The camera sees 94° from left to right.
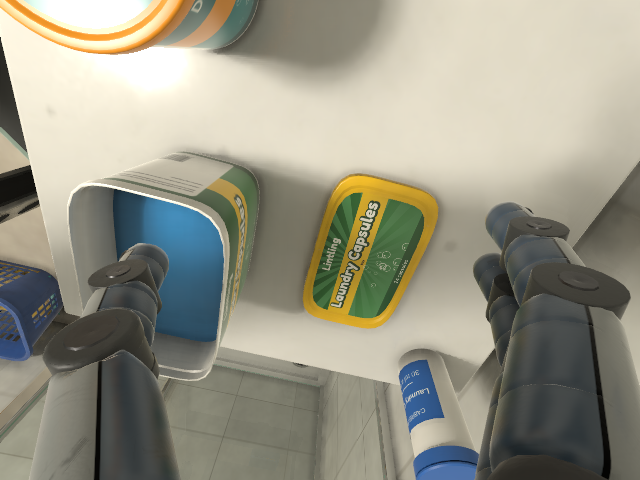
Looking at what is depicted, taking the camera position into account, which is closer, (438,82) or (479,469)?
(479,469)

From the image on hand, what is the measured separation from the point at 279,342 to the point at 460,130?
319mm

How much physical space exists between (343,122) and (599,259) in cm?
31.9

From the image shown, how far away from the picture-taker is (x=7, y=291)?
4.194 feet

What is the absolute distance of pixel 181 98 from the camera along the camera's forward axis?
0.26 metres

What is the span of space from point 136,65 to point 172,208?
12.9 cm

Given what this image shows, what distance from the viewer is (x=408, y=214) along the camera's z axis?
0.29 meters

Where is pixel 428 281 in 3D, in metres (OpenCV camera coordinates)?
(0.121, 0.046, 0.335)

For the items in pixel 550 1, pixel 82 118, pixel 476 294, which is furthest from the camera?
pixel 476 294

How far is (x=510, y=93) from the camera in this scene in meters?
0.24

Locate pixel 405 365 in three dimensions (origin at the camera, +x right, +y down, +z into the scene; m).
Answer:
(0.107, 0.157, 0.376)

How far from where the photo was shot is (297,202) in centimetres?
29.9

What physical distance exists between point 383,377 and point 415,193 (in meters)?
0.27

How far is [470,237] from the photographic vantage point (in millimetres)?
306

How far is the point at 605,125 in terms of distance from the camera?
0.25 m

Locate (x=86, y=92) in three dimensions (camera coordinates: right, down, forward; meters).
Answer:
(-0.203, -0.128, 0.261)

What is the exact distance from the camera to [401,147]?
268 mm

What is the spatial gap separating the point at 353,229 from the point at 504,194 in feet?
0.47

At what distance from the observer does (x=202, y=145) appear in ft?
0.91

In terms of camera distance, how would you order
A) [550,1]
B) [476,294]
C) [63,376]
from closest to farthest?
[63,376] < [550,1] < [476,294]

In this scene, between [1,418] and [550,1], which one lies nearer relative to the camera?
[550,1]

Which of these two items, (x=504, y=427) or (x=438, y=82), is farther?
(x=438, y=82)

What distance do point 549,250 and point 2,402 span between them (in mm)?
1954
